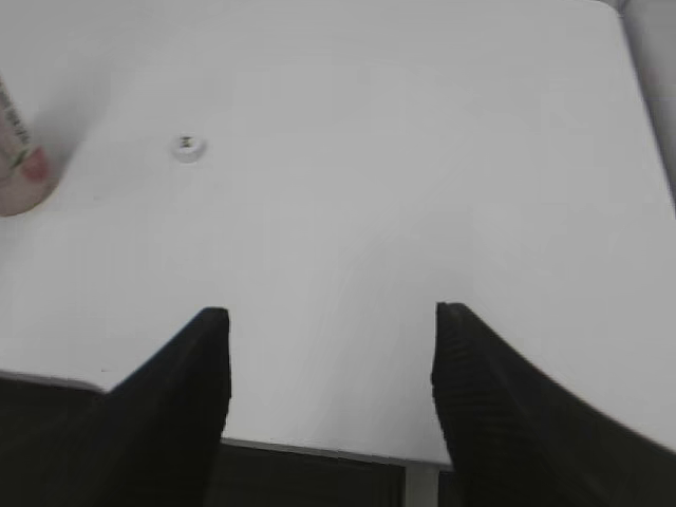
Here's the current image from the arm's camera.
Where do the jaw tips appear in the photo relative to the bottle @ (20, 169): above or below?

The jaw tips appear below the bottle @ (20, 169) in the photo.

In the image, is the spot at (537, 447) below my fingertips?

Yes.

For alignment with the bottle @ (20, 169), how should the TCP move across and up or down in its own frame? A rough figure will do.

It's 24 centimeters left and 5 centimeters down in the gripper's frame.

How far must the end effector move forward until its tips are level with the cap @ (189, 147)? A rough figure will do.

38 centimeters.

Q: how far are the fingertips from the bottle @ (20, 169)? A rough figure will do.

38 centimeters in a straight line.

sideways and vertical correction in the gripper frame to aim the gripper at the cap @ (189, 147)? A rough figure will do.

The alignment correction needed for the cap @ (189, 147) in the gripper's own frame is 13 centimeters left and 5 centimeters down.

